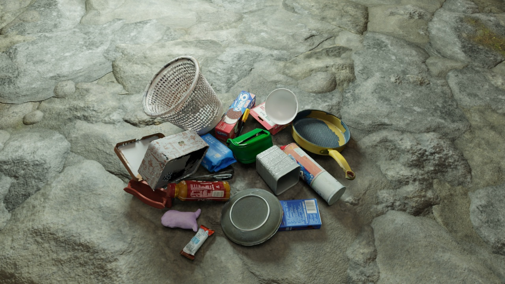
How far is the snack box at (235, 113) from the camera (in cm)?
125.5
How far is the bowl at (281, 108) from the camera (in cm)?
120.8
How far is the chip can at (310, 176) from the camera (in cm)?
109.7
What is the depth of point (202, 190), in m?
0.994
